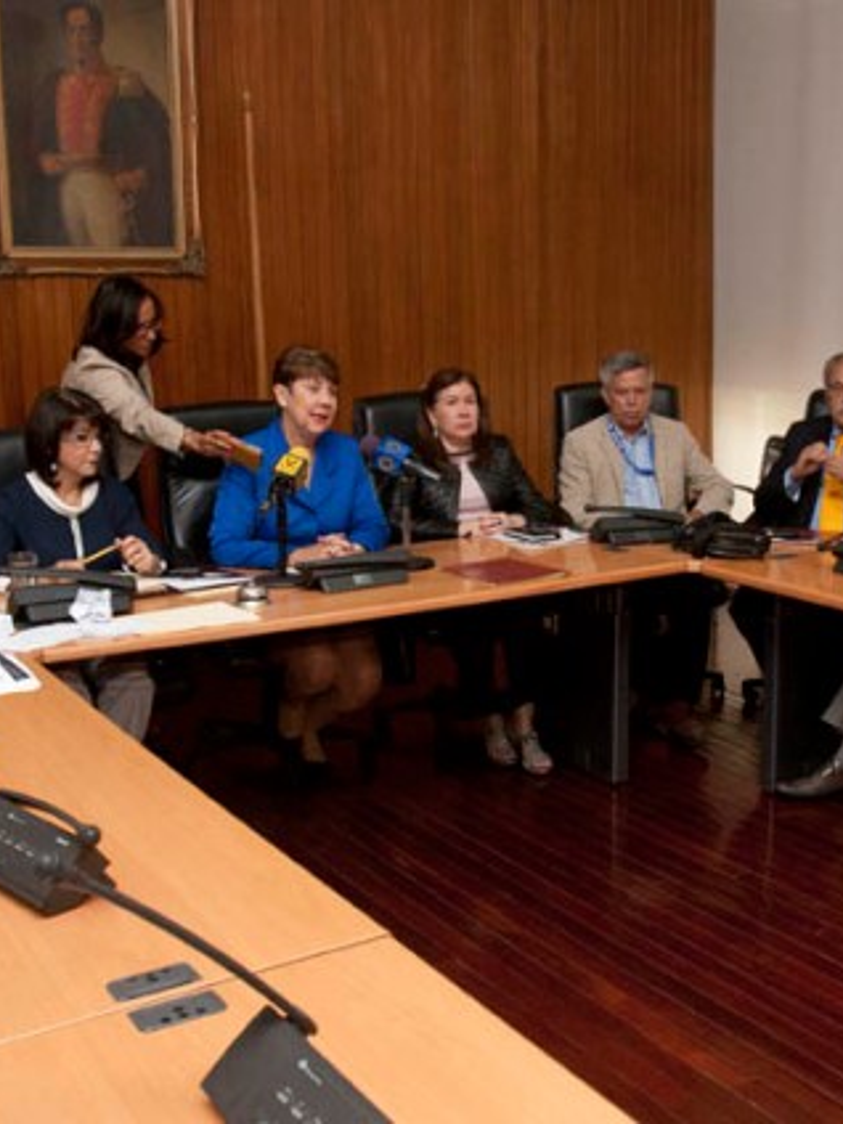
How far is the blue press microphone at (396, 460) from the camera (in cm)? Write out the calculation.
Edges: (363, 437), (439, 481)
Physical size across the view ≈ 24.2 cm
Size in pixels = √((439 − 363)² + (481 − 437)²) = 88 px
Focal length ≈ 1430 px
Depth = focal length × physical size ÷ size in pixels = 1430 × 24.2 ÷ 88 = 393.2 cm
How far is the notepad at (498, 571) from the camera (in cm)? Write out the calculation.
Edges: (447, 568), (563, 572)
Physical size across the view ≈ 30.6 cm
Size in pixels = √((563 − 447)² + (572 − 568)²) = 116 px
Depth = focal length × physical size ÷ size in pixels = 1430 × 30.6 ÷ 116 = 377.2 cm
